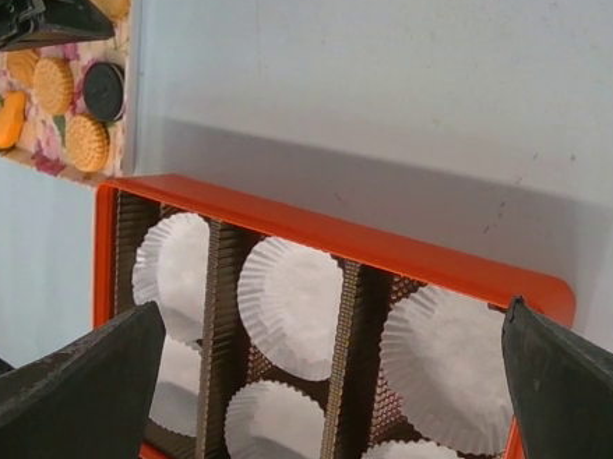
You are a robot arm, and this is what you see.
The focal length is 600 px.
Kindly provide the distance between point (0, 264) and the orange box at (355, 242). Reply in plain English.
They're about 483 millimeters apart.

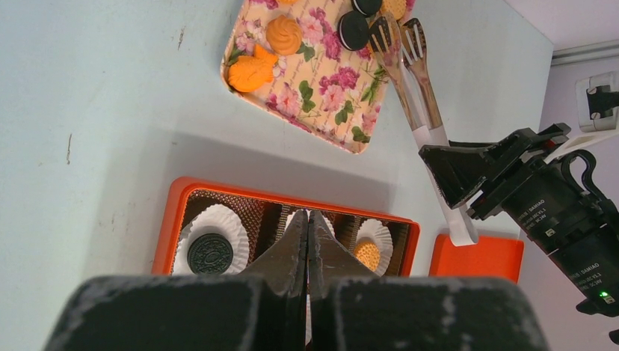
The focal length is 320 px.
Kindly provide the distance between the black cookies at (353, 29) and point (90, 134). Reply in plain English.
They're about 309 millimeters apart.

